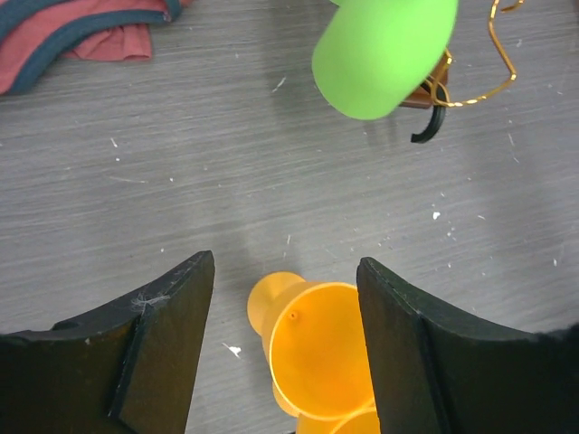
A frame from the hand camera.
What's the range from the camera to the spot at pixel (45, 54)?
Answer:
Looks like 32 centimeters.
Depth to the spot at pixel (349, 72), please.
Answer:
It's about 24 centimeters away.
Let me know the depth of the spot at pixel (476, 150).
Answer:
Close to 45 centimeters.
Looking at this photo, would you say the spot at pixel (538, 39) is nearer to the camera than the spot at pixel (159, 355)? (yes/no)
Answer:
No
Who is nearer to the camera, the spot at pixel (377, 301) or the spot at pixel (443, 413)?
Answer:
The closer one is the spot at pixel (443, 413).
